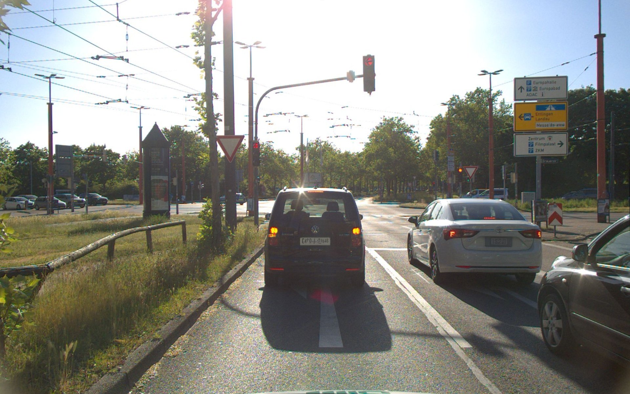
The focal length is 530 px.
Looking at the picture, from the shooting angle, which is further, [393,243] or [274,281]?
[393,243]

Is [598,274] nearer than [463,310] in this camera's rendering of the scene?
Yes

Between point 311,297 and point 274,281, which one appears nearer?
point 311,297

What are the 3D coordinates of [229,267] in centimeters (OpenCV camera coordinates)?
(-171, 133, 1002)

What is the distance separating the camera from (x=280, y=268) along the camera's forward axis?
335 inches

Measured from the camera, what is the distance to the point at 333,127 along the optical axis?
3107cm

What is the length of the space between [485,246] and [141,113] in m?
70.2

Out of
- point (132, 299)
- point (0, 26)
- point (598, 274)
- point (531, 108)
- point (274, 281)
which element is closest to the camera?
point (0, 26)

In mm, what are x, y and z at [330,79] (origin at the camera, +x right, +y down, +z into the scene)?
(354, -3687, 17990)

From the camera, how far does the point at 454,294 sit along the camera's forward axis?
8.34 metres

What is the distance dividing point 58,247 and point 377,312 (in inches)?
420

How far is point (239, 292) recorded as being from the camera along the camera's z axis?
8.36 metres

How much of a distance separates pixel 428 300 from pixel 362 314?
4.38ft

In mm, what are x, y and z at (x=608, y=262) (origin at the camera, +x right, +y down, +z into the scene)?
(2481, 561, 4566)

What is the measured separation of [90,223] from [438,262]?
22.1 m

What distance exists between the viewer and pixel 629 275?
168 inches

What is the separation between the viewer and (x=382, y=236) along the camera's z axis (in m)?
19.9

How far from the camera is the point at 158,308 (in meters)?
6.29

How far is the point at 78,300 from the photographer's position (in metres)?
5.57

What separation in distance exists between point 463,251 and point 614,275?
167 inches

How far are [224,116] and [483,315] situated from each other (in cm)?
847

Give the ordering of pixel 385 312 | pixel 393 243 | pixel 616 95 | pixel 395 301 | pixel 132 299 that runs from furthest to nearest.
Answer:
pixel 616 95
pixel 393 243
pixel 395 301
pixel 385 312
pixel 132 299

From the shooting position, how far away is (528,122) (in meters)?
22.9
